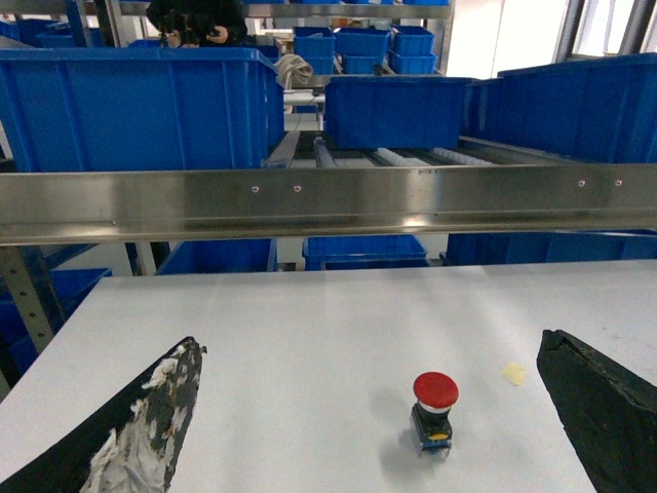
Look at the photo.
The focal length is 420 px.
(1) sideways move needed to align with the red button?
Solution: right 7.5 centimeters
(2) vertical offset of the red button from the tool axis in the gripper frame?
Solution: down 20.7 centimeters
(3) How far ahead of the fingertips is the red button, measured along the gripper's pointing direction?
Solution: 17.0 centimeters
